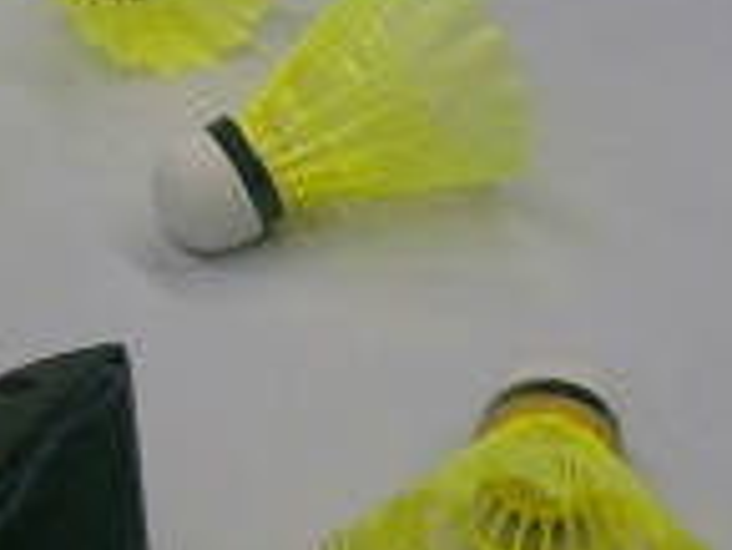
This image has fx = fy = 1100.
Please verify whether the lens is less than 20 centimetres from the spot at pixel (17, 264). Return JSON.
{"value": false}
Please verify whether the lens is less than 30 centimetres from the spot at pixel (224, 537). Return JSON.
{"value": true}
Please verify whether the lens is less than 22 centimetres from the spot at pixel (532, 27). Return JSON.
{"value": false}
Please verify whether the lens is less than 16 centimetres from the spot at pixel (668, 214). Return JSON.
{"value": false}
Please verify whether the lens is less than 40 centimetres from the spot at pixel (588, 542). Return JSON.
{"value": true}
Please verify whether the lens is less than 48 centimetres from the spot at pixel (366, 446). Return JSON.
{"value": true}
